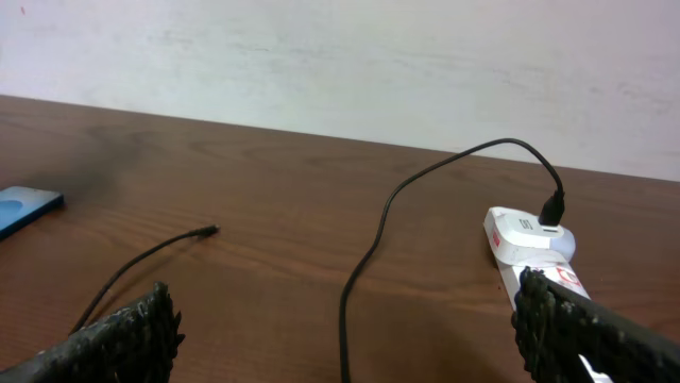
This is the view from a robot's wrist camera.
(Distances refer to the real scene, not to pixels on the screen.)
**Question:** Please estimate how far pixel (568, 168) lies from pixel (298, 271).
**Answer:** 50.6 cm.

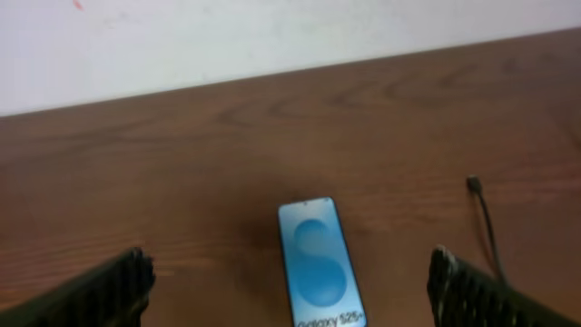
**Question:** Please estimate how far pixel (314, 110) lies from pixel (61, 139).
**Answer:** 42.6 cm.

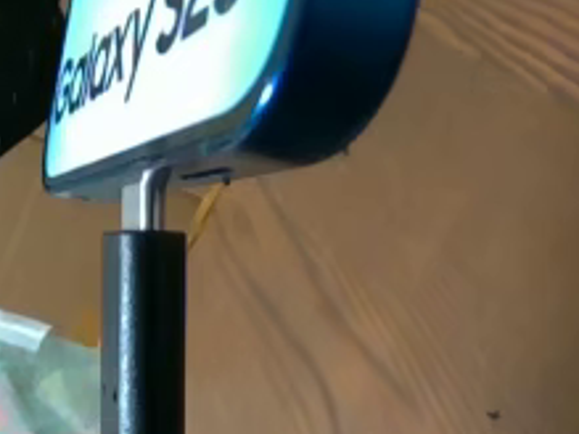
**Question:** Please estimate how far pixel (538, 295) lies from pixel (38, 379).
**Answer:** 64.7 cm.

